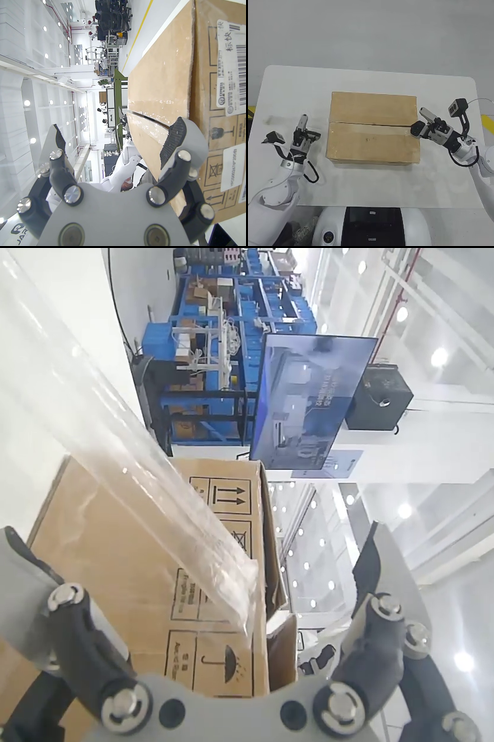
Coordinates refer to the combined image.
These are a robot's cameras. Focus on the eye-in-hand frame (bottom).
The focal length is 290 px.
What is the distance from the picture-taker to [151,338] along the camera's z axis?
268.0 centimetres

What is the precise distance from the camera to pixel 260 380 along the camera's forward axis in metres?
2.298

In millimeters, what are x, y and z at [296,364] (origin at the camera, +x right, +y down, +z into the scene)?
(371, -991, 2212)

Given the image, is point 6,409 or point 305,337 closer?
point 6,409

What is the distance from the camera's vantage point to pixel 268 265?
204.25 inches

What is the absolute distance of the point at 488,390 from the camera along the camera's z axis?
4.028m

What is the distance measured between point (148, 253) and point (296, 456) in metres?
2.466

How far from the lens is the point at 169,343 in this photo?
270.8 centimetres

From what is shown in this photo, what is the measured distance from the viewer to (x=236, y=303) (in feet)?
13.592

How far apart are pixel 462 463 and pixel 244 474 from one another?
15.374ft

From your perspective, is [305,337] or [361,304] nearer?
[305,337]

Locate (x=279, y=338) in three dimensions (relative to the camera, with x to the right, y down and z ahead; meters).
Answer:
(0.228, -1.095, 2.044)

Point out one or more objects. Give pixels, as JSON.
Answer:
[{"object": "loose clear tape strip", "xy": [203, 551]}]

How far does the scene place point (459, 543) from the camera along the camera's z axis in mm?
4449

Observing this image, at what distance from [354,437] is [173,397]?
7.615 ft

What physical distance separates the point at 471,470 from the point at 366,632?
5008mm

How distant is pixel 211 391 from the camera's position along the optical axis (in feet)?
8.304

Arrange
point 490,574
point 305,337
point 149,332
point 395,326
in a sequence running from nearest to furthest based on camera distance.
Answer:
1. point 305,337
2. point 149,332
3. point 490,574
4. point 395,326
